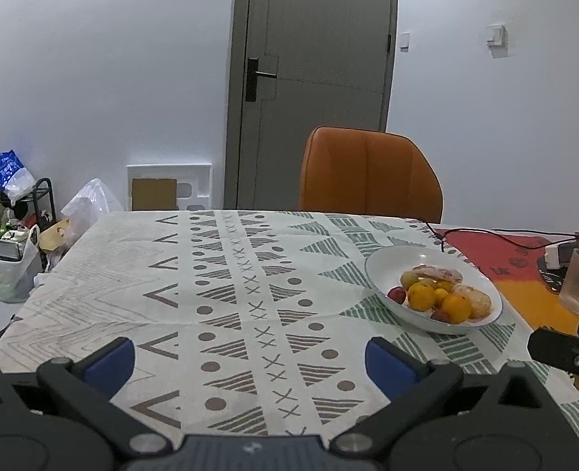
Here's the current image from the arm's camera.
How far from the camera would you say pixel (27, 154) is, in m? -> 1.553 meters
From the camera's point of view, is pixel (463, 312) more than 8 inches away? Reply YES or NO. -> YES
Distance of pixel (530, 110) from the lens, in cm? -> 92.4 centimeters
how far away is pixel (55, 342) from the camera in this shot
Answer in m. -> 0.303 meters
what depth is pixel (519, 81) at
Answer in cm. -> 94.9 centimeters
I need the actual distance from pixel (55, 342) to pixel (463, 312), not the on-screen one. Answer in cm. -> 48.7 centimeters
